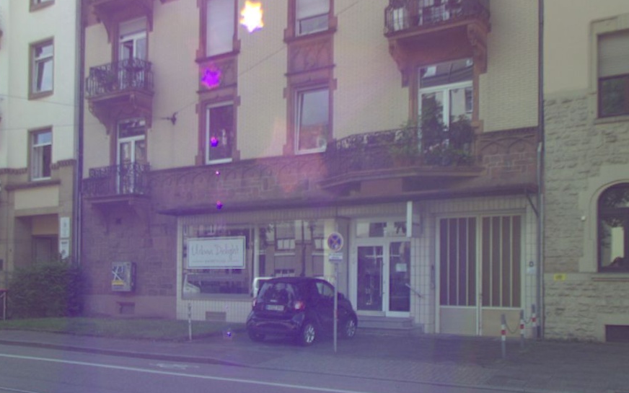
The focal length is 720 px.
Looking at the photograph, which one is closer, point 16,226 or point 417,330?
point 417,330

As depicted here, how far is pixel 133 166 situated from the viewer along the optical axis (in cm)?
2561

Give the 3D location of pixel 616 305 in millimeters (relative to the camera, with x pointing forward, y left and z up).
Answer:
(17263, -6769, -2453)

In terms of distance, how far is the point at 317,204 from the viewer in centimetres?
2033

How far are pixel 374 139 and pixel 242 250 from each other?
5591 mm

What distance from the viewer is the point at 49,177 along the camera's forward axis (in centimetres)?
3008

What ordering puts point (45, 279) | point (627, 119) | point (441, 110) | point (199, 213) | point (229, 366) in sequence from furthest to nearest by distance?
point (45, 279) → point (199, 213) → point (441, 110) → point (627, 119) → point (229, 366)

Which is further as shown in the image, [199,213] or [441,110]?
[199,213]

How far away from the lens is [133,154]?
25.7 meters

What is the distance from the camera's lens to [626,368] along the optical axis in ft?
45.4

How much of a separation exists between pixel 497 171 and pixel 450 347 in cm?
454

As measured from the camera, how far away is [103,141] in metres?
26.2

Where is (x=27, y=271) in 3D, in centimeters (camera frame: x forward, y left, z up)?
(2836, 1188, -295)

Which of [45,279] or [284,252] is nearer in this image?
[45,279]

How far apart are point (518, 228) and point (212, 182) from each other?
9.62 m

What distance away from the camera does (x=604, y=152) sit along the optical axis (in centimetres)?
1785

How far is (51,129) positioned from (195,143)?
758cm

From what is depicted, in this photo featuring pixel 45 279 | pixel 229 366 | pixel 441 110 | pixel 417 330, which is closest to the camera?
pixel 229 366

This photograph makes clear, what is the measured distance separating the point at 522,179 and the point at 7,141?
20312 millimetres

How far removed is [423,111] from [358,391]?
10.0 meters

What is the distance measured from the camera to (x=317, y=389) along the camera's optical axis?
11.0m

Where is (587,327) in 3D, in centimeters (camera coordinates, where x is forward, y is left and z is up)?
(1752, -625, -301)

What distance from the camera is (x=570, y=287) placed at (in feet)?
58.3
